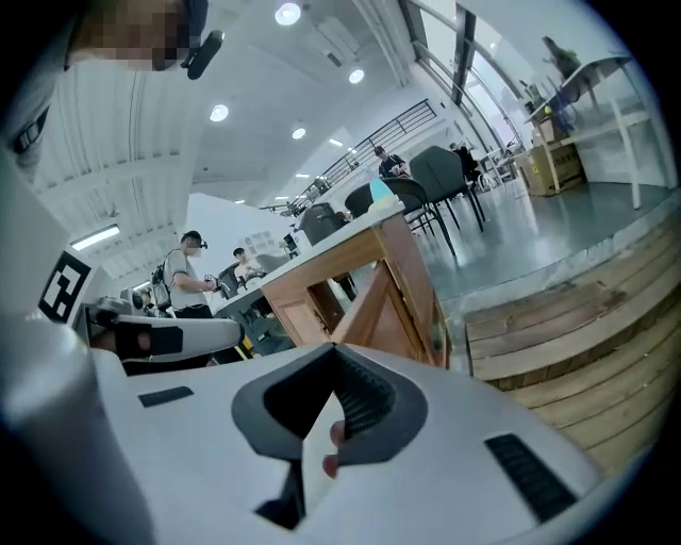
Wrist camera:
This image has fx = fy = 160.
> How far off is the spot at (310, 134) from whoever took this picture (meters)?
about 5.724m
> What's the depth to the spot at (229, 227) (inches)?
about 144.1in
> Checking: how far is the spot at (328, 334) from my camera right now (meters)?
about 0.530m
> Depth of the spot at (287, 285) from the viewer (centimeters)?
about 55.5cm
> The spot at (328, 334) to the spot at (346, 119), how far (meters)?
about 7.784m
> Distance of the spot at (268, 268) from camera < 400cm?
yes
